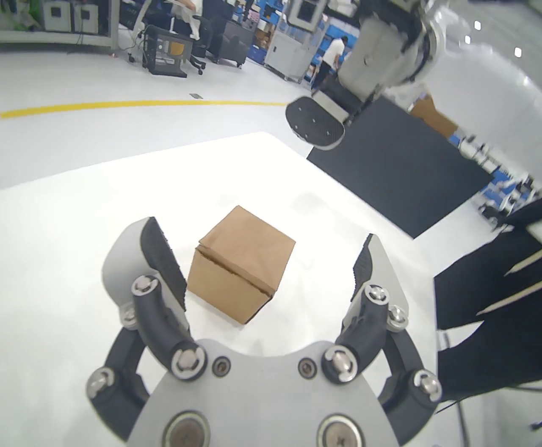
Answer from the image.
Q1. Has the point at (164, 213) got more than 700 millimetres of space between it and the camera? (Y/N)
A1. N.

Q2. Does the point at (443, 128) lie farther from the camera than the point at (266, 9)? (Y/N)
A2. N.

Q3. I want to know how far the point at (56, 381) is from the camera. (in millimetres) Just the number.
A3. 144

